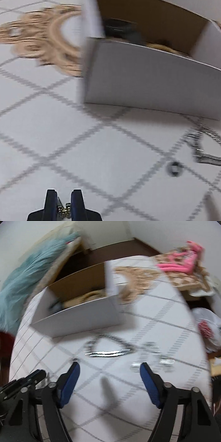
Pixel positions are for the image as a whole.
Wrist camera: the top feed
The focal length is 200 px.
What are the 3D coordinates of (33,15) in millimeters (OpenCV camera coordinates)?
(-101, -143, 243)

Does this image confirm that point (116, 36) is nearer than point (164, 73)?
No

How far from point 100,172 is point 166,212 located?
0.066 m

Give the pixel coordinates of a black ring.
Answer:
(174, 167)

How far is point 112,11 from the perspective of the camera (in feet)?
0.715

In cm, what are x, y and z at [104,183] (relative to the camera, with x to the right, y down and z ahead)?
(-0.3, 5.5, 13.9)

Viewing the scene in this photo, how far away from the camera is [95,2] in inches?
8.10

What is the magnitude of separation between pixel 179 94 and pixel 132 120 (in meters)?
0.052

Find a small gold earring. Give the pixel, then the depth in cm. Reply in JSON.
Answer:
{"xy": [65, 209], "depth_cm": 11.8}

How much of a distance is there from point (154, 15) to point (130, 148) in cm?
17.3

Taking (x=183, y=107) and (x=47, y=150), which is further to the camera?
(x=183, y=107)

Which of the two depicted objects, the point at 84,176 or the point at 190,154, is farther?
the point at 190,154

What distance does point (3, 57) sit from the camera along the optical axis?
184 mm

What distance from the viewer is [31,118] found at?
152mm

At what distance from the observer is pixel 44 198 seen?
0.120m

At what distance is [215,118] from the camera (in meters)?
0.218

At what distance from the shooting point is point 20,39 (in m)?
0.207

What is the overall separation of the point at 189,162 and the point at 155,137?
1.69 inches

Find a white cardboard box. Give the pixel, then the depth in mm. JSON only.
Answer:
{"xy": [159, 87], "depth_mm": 163}

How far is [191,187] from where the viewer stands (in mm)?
160
